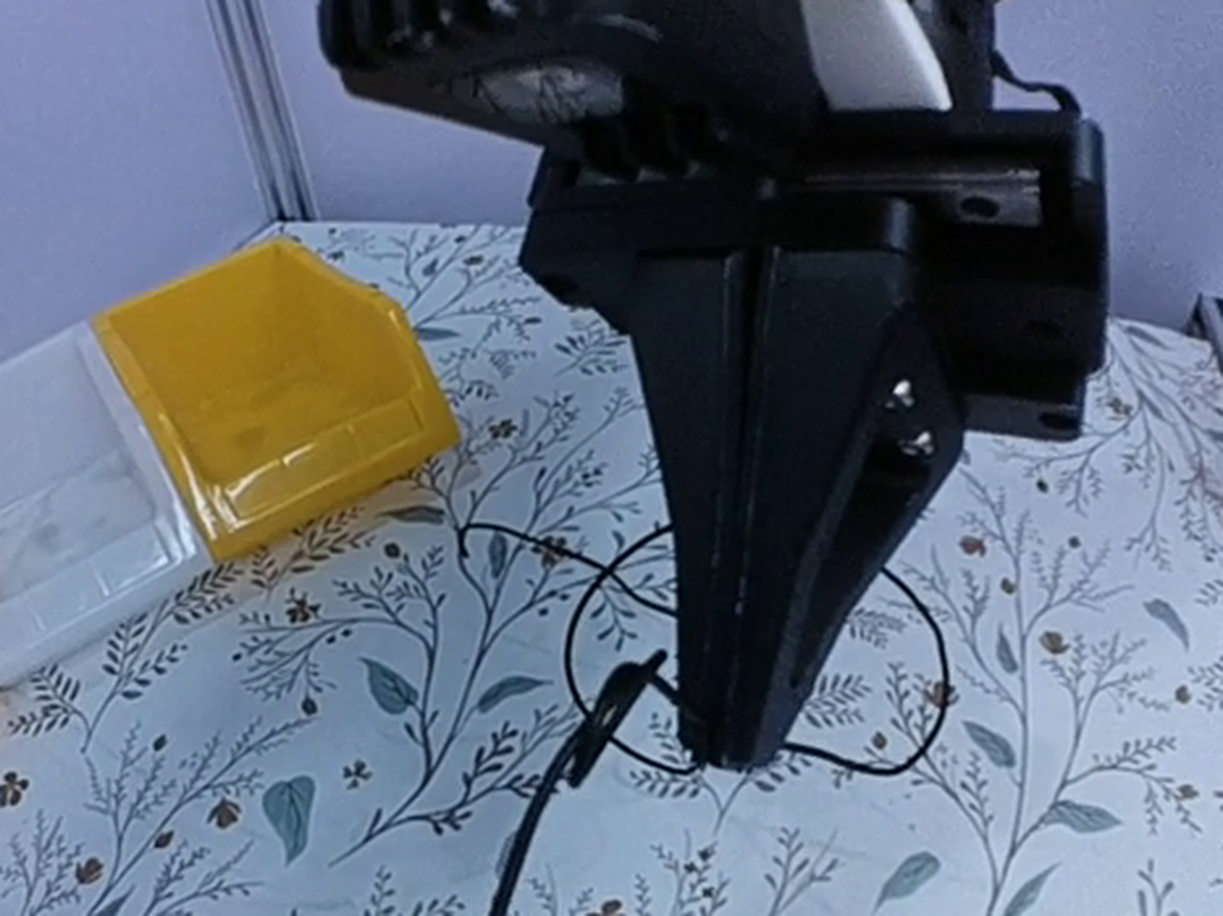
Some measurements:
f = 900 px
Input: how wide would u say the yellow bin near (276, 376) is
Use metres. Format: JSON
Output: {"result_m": 0.118}
